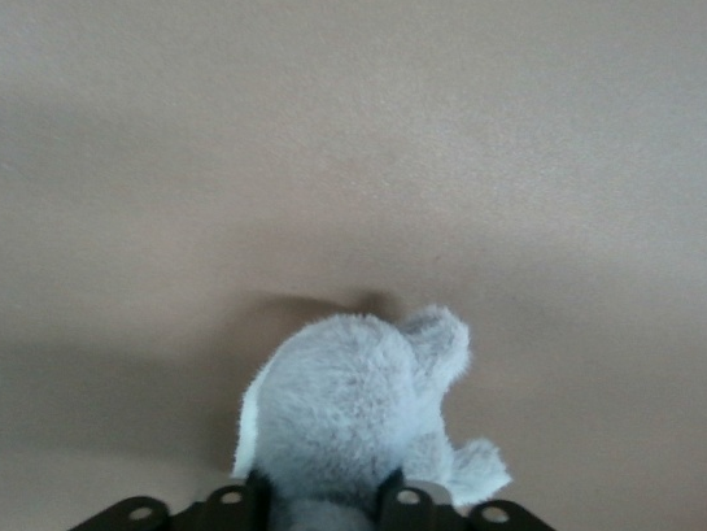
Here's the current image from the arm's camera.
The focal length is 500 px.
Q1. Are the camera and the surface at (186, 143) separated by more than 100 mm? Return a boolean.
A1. True

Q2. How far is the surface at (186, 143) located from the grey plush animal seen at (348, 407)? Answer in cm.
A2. Roughly 9.5 cm.

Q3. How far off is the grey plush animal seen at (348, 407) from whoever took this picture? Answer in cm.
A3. Roughly 12.4 cm.

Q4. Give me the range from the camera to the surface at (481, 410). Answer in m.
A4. Roughly 0.204 m.

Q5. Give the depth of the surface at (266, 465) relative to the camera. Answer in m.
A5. Roughly 0.124 m.

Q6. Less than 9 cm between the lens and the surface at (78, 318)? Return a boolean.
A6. False

